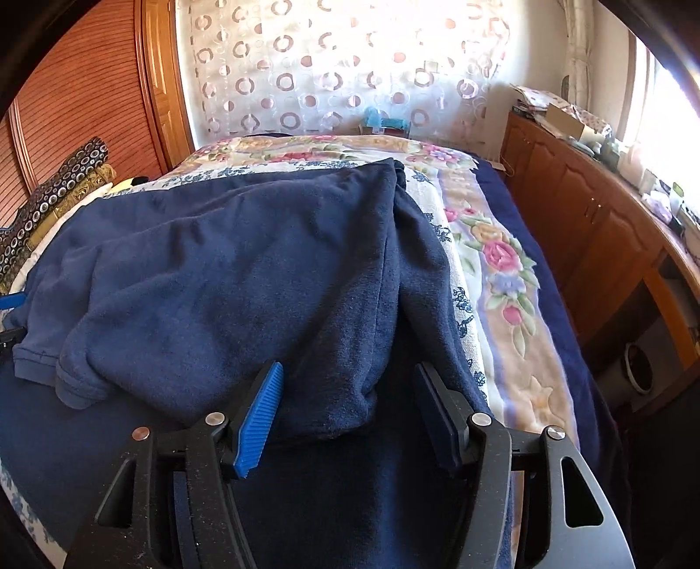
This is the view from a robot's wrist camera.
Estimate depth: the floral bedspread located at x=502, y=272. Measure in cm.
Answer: 57.6 centimetres.
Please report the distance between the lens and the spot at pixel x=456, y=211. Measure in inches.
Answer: 28.9 inches.
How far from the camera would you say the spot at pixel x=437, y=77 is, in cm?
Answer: 122.8 centimetres.
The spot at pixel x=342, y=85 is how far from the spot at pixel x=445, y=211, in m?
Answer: 1.360 metres.
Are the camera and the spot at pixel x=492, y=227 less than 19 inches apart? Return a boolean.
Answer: False
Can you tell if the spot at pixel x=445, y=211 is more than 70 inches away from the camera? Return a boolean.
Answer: False
